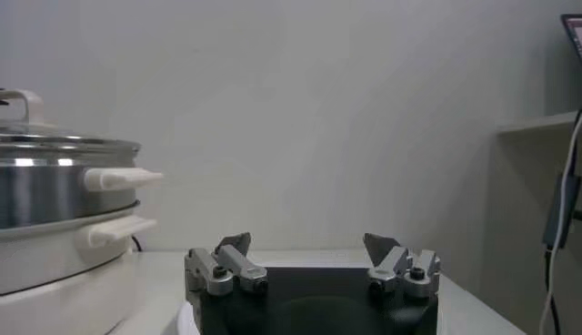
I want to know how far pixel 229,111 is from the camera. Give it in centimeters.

69.2

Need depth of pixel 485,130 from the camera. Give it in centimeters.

71.5

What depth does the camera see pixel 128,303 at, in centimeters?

38.7

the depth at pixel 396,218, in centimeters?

71.4

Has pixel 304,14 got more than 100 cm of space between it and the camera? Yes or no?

no

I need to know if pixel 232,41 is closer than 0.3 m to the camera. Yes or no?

no

